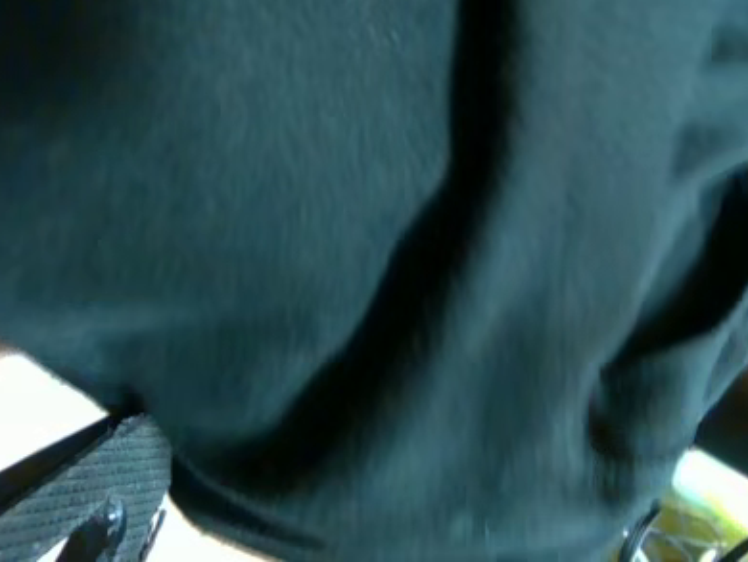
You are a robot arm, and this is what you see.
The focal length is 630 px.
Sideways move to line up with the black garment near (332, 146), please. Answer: left 1.9cm
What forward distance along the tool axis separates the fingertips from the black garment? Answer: ~1.5cm
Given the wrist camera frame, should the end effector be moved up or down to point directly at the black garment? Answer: up
